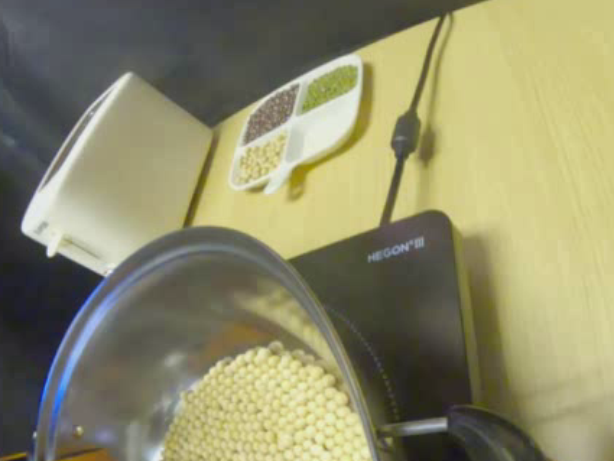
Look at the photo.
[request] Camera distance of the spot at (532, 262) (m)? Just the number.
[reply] 0.242
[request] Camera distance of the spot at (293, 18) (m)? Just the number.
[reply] 0.468
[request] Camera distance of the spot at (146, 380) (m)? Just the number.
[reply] 0.275
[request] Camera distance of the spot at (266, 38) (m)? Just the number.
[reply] 0.495
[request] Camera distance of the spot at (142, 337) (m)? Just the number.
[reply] 0.266
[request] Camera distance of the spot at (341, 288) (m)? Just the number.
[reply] 0.251
